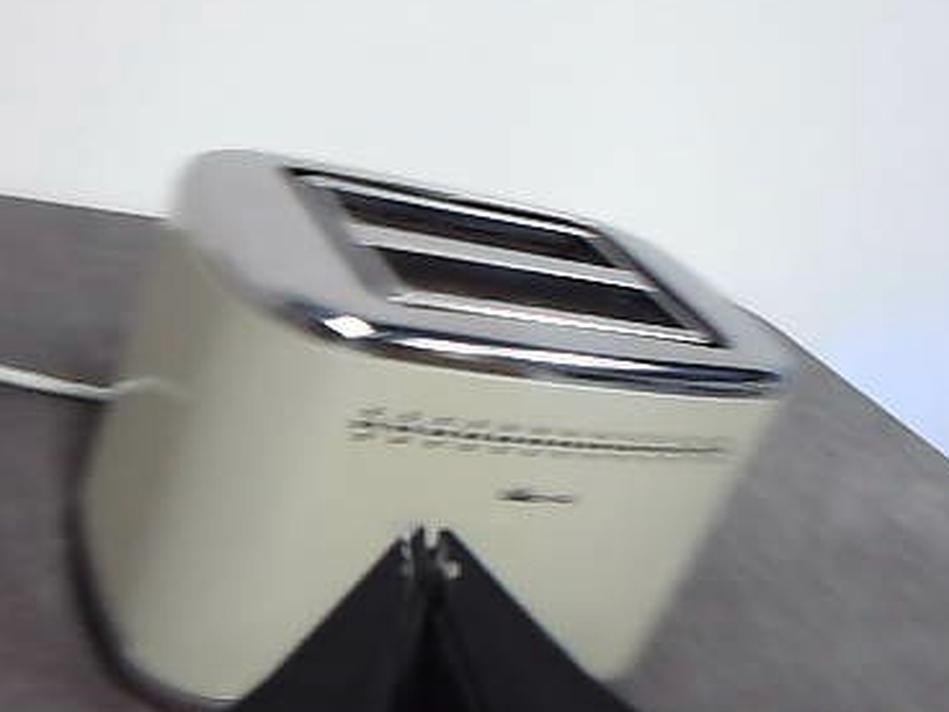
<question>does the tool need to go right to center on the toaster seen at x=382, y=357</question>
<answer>nope</answer>
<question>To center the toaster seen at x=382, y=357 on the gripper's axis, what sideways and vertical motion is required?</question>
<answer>1.4 cm to the left; 6.4 cm down.</answer>
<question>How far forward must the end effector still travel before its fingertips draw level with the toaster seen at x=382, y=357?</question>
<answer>22.7 cm.</answer>
